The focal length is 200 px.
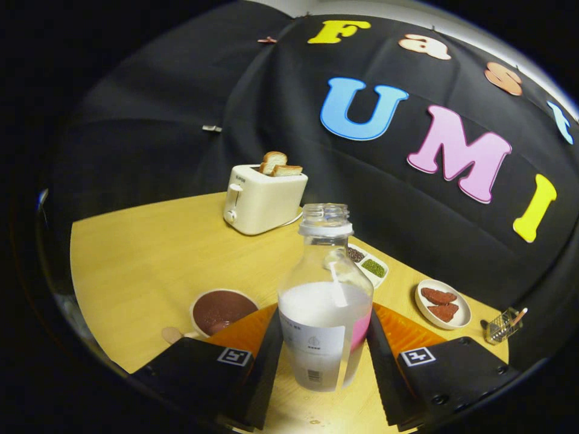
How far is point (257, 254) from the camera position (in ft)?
1.433

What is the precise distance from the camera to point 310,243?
10.9 cm

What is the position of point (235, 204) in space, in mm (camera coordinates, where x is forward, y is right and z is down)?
(476, -134, -37)

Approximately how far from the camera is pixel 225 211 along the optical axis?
0.512 meters

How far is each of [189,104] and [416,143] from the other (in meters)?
1.134

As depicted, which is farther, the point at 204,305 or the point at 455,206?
the point at 455,206

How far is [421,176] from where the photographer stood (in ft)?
1.793

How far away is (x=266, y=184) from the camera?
44.7 cm

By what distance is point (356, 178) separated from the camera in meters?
0.694

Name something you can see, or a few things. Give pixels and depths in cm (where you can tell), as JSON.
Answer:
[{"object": "wooden table", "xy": [143, 265]}, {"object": "orange ribbed coaster", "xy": [414, 333], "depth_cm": 7.6}, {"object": "spoon", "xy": [172, 334]}, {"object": "small wire basket", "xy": [503, 325]}, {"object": "cream toaster", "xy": [263, 202], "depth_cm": 46.8}, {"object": "clear bottle", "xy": [324, 301]}]

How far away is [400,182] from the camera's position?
599 millimetres

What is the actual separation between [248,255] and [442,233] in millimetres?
631

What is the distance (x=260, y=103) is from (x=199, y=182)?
610mm

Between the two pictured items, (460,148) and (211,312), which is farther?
(460,148)

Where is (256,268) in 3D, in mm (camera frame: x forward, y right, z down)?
(386, -71, 118)

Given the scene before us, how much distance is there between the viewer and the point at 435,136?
482 mm

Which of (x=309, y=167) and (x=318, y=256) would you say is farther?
(x=309, y=167)

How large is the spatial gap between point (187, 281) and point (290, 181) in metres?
0.360
